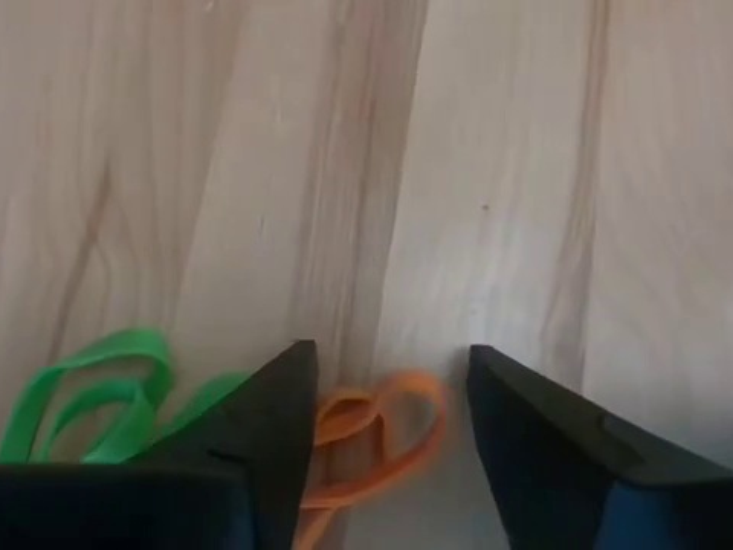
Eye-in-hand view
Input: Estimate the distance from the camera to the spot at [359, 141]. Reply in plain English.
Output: The spot at [359, 141] sits about 0.12 meters away.
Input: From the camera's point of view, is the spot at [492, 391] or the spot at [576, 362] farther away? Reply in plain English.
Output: The spot at [576, 362] is the farther one.
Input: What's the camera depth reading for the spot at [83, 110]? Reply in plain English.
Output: The camera is 0.12 meters from the spot at [83, 110].
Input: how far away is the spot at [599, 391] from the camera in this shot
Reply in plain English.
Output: It's about 0.11 meters away.
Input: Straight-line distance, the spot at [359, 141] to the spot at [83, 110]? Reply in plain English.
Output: It comes to 0.07 meters.
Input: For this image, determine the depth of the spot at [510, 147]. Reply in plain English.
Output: Approximately 0.12 meters.
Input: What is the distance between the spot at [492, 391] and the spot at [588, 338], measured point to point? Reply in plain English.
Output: Around 0.04 meters.
